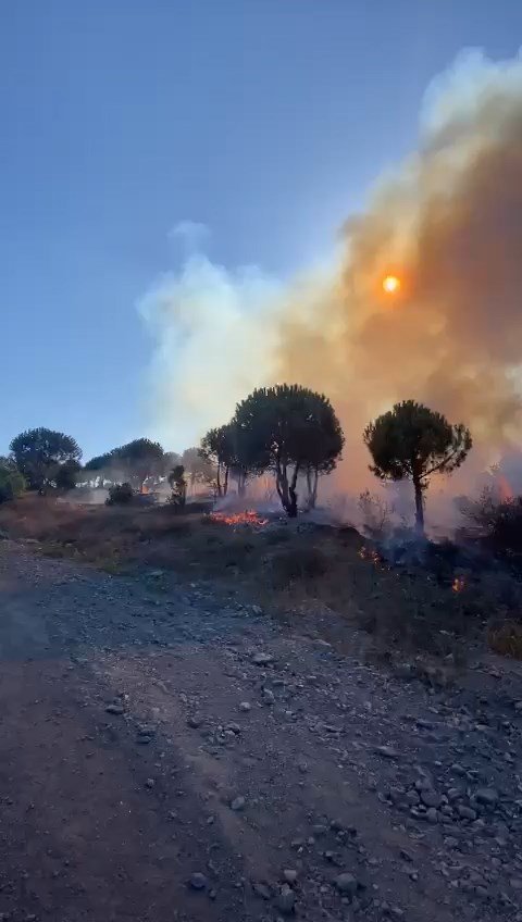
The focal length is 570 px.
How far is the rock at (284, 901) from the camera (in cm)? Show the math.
Endpoints: (285, 883), (285, 915)
True span ≈ 22.7 cm
Span in pixels = 915 − 883 = 32 px
Distance from the camera = focal length × true span / span in pixels = 570 × 22.7 / 32 = 404.3 cm
